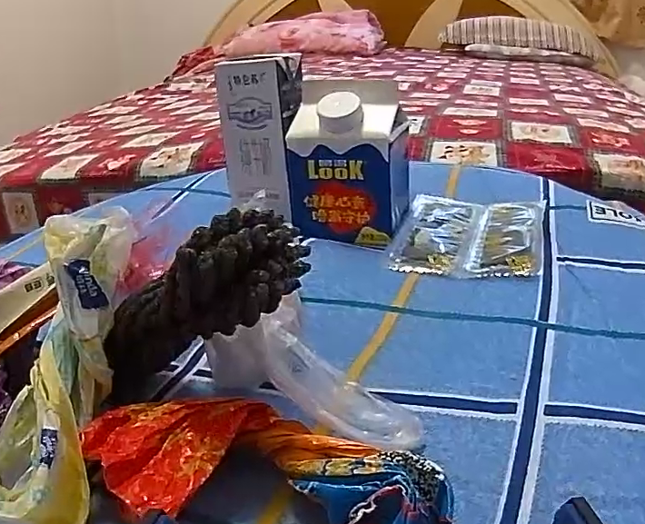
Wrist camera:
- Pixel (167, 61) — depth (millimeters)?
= 2811
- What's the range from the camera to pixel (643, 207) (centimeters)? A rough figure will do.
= 55
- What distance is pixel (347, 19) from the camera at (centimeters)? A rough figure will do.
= 222
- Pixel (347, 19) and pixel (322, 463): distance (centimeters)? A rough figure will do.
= 232
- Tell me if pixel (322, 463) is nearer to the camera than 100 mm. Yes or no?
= no
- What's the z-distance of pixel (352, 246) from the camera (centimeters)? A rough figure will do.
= 38
